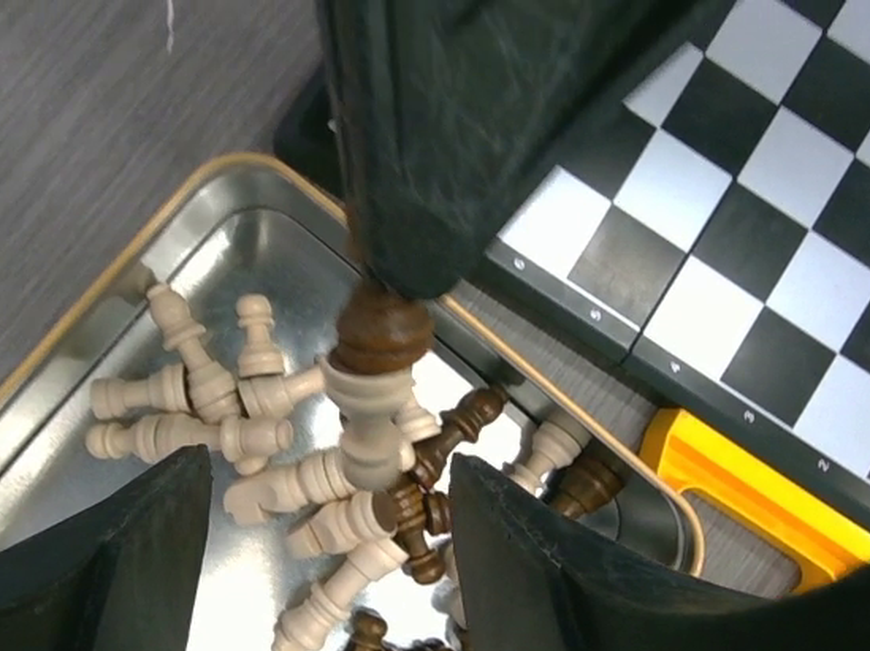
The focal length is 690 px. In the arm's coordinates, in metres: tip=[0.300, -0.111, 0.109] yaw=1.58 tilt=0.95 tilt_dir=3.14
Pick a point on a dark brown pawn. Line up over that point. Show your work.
Dark brown pawn: at (480, 404)
Where the gripper would land: (322, 456)
Gap right in the picture ≈ 0.053 m
Gap up in the picture ≈ 0.018 m
Picture right, in the arm's axes = (cos(yaw), sin(yaw)) = (cos(1.58), sin(1.58)) = (-0.009, 1.000)
Picture up, in the arm's axes = (-sin(yaw), cos(yaw)) = (-1.000, -0.009)
Move = gap right × picture right + gap up × picture up = 0.053 × (-0.009, 1.000) + 0.018 × (-1.000, -0.009) = (-0.018, 0.053) m
New position = tip + move = (0.300, -0.111) + (-0.018, 0.053) = (0.282, -0.058) m
Distance to move = √((-0.018)² + 0.053²) = 0.056 m
Lined up already (within 0.02 m)? 0.056 ≥ 0.02, so no
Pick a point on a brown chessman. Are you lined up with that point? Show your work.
Brown chessman: at (588, 483)
Where the gripper would land: (322, 456)
Gap right in the picture ≈ 0.088 m
Gap up in the picture ≈ -0.009 m
Picture right, in the arm's axes = (cos(yaw), sin(yaw)) = (cos(1.58), sin(1.58)) = (-0.009, 1.000)
Picture up, in the arm's axes = (-sin(yaw), cos(yaw)) = (-1.000, -0.009)
Move = gap right × picture right + gap up × picture up = 0.088 × (-0.009, 1.000) + (-0.009) × (-1.000, -0.009) = (0.008, 0.088) m
New position = tip + move = (0.300, -0.111) + (0.008, 0.088) = (0.308, -0.023) m
Distance to move = √(0.008² + 0.088²) = 0.088 m
Lined up (within 0.02 m)? 0.088 ≥ 0.02, so no
